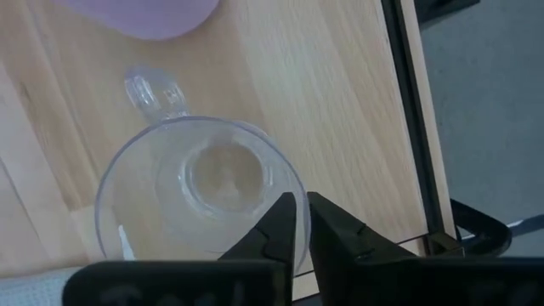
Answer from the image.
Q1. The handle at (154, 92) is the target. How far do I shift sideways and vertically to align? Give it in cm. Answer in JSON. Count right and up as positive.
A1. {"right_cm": -14.3, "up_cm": 1.3}

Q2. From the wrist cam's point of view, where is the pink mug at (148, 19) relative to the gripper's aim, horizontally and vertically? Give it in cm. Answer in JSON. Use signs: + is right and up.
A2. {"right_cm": -14.5, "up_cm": 8.8}

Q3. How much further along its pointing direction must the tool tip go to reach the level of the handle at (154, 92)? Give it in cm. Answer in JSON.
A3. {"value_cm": 21.3}

